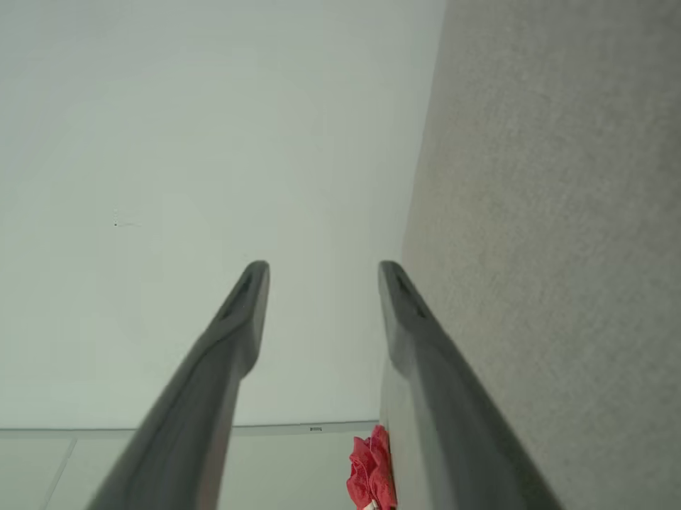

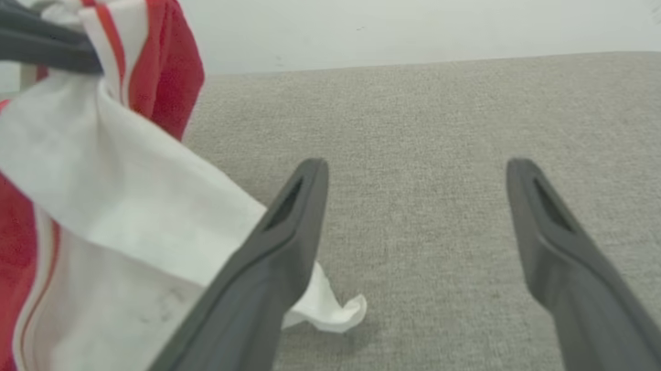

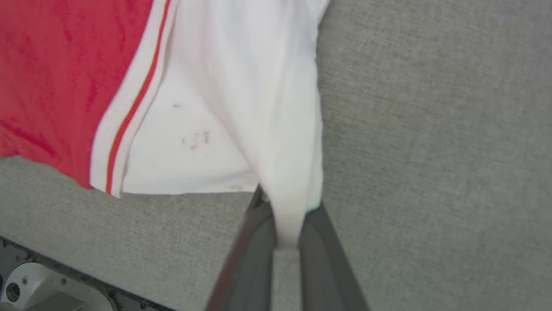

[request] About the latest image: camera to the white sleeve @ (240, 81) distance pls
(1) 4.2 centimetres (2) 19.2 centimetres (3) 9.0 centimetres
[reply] 3
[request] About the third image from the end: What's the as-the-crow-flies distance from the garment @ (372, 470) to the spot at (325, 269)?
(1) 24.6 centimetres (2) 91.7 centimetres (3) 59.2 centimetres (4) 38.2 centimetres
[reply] 4
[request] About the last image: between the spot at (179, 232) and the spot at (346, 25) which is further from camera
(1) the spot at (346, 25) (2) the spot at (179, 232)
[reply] 2
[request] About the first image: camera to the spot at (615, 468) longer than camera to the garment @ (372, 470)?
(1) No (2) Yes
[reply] 1
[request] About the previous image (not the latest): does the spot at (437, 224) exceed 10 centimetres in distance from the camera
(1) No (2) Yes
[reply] 2
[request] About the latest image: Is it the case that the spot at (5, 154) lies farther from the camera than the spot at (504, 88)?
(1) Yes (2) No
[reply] 1
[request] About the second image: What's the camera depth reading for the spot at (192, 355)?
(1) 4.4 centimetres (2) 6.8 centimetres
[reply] 2
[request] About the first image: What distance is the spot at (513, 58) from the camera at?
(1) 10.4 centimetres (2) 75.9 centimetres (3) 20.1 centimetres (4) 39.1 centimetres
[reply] 3
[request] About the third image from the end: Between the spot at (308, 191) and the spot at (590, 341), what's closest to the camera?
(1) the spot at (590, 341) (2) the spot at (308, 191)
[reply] 1
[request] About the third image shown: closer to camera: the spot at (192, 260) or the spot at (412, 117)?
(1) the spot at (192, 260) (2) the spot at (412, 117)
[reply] 2
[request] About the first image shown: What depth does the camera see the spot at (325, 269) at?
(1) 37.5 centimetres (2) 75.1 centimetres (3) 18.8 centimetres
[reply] 2
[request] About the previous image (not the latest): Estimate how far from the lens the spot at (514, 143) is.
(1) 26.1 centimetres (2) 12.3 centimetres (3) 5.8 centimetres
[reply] 1
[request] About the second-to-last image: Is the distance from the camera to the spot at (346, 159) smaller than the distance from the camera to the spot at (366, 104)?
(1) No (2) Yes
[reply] 2
